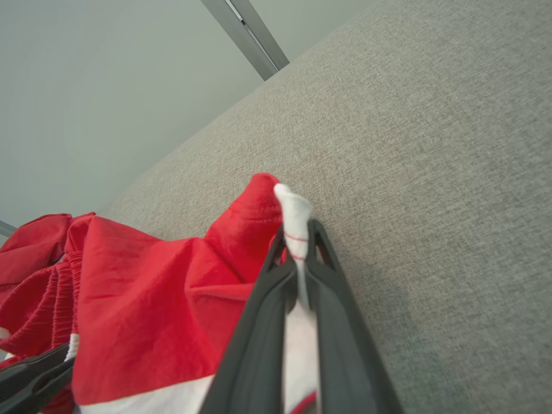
> Guess how far the point at 134,28 is from the lens. Answer in cm. No need to be exact. Answer in JSON.
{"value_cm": 52}
> Guess how far the point at 444,85 is from the lens. Answer in cm. No need to be exact. Answer in JSON.
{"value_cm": 15}
> Guess how far the point at 38,81 is from the lens. Answer in cm. No need to be exact. Answer in JSON.
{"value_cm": 57}
